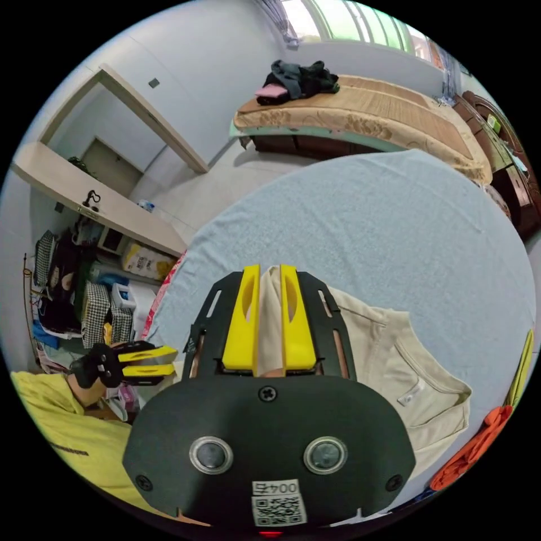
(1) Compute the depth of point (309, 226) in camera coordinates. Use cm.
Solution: 26.4 cm
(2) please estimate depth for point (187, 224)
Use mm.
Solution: 1533 mm
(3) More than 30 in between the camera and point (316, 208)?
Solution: No
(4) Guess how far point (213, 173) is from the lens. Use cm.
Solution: 167.4 cm
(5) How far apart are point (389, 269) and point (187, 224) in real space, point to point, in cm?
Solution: 181.7 cm
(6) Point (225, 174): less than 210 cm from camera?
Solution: Yes
